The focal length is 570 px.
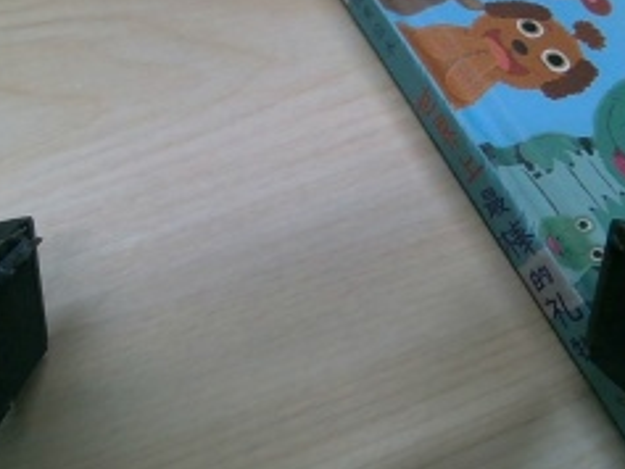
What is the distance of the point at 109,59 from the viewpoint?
12.3 centimetres

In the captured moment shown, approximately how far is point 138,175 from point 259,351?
0.043m

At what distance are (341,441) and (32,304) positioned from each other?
0.174 ft

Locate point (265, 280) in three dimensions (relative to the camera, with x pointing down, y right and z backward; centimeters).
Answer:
(0.8, -0.9, -10.7)

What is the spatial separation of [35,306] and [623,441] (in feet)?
0.322

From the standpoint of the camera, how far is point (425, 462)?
96 millimetres

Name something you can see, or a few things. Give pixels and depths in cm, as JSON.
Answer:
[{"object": "book", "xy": [605, 54], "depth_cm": 13.7}]

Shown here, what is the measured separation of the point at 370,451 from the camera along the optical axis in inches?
3.77

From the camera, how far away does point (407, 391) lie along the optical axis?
101 millimetres

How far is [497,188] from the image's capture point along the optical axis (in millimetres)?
116

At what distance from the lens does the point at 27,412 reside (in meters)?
0.091

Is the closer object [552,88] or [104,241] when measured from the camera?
[104,241]

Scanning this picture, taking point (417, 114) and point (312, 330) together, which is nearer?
point (312, 330)

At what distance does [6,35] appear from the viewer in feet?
0.401

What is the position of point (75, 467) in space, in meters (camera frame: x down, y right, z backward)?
(0.037, -0.037, -0.088)

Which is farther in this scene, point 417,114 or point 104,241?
point 417,114

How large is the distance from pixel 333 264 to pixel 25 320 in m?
0.056

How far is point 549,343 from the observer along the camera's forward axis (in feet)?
0.359
